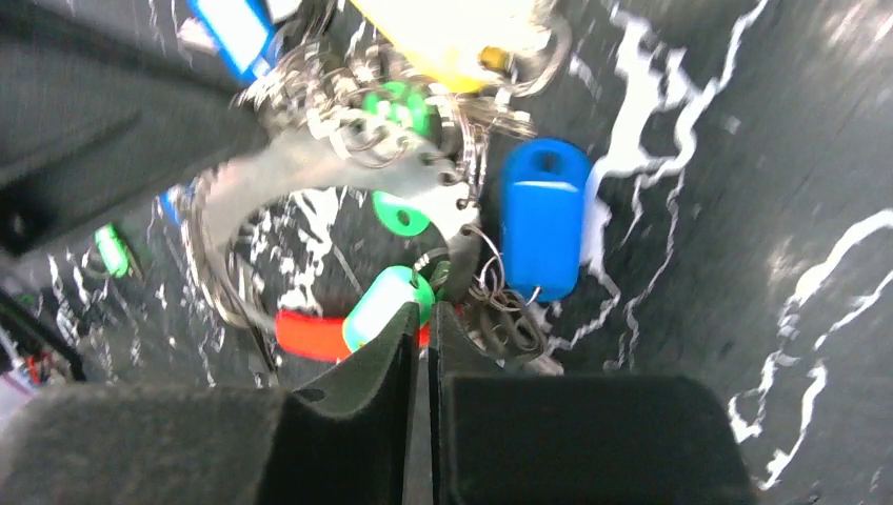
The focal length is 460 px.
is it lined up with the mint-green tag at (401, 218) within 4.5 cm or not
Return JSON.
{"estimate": true}
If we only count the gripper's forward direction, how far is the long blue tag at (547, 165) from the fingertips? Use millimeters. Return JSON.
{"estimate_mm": 13}
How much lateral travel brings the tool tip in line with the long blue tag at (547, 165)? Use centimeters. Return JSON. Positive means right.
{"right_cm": 3.4}
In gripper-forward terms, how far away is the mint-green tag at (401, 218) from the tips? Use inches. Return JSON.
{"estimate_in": 0.9}
